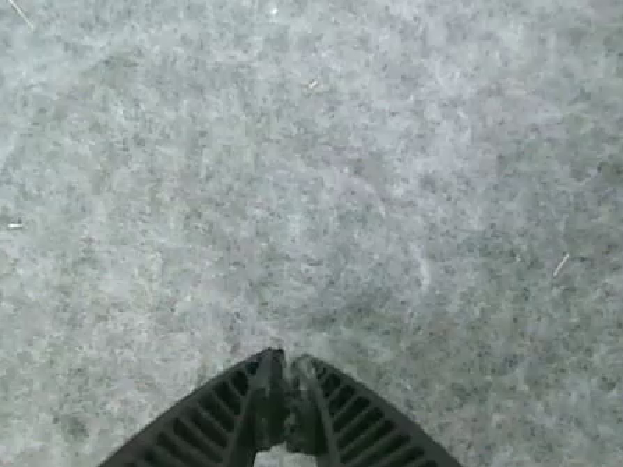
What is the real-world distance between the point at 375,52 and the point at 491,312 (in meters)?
0.065

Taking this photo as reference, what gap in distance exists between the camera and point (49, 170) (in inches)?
5.92

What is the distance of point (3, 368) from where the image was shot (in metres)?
0.143

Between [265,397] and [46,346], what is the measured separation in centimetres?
6.0

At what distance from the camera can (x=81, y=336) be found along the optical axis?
0.142 meters

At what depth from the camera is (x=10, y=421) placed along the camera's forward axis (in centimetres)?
14.1

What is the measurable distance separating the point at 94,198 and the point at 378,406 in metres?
0.083

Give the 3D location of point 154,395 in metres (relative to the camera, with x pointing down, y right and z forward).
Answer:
(0.036, -0.035, 0.138)

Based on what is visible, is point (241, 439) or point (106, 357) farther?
point (106, 357)

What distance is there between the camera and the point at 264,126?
14.7cm

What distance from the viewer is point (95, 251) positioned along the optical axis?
0.477 feet

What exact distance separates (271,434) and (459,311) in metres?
0.048

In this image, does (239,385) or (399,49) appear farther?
(399,49)

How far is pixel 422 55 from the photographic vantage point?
14.6cm

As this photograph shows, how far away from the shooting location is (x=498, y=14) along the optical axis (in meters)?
0.146

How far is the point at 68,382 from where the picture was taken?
0.462 feet

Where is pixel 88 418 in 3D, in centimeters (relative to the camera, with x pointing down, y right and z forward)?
(4.1, -4.9, 13.9)

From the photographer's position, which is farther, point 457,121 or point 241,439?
point 457,121

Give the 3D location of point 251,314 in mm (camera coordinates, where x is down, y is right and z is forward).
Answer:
(18, -13, 139)

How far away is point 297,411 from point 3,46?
114 mm
